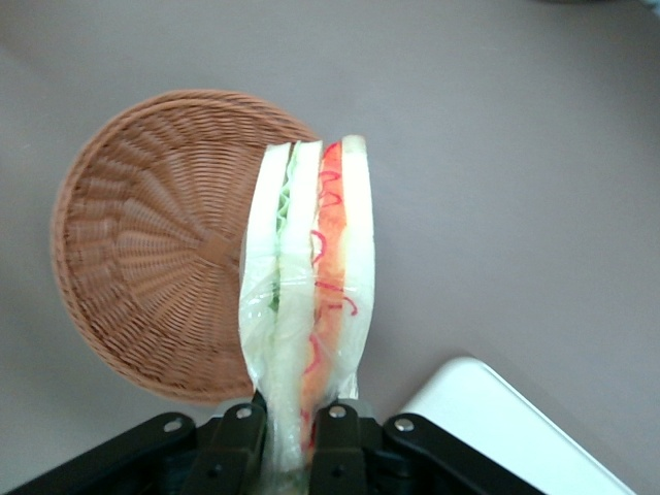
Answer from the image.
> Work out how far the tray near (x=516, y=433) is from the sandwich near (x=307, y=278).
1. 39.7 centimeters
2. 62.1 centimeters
1
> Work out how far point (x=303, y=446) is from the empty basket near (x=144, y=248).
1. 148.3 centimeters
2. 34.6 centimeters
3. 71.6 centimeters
2
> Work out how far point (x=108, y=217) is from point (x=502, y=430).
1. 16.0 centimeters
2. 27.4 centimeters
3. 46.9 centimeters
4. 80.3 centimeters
3
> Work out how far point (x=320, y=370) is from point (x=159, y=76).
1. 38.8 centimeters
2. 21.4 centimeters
1
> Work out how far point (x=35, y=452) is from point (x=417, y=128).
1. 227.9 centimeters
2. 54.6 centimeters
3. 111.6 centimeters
2
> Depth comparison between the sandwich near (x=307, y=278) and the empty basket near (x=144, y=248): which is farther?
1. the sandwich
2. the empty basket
2
